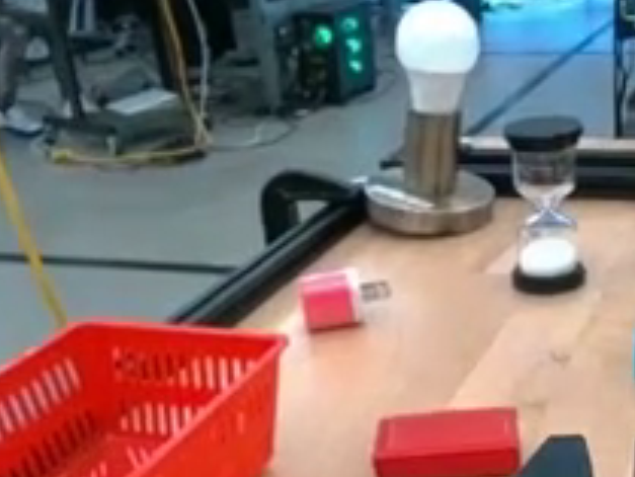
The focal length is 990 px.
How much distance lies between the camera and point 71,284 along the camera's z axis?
9.289ft

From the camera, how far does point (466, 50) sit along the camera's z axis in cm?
66.9

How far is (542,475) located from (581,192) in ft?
2.193

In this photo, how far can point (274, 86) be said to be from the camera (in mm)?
3959

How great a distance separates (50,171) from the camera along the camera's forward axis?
13.081ft

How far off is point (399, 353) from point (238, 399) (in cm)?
14.5

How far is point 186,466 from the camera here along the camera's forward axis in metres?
0.377

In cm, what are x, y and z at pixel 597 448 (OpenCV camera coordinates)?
(12.0, 9.1, 40.9)

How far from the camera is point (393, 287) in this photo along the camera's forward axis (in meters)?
0.609

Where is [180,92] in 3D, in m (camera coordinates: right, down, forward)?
(-0.492, -0.546, 3.935)

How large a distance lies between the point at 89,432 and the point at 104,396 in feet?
0.057

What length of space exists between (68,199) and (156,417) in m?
3.280

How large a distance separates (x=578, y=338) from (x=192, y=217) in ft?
9.129

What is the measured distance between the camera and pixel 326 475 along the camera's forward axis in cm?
42.5

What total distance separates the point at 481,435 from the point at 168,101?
145.54 inches

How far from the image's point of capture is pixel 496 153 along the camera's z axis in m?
0.800

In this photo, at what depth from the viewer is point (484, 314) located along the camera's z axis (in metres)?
0.556

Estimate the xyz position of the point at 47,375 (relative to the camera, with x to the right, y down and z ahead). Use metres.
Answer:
(-0.114, 0.060, 0.453)
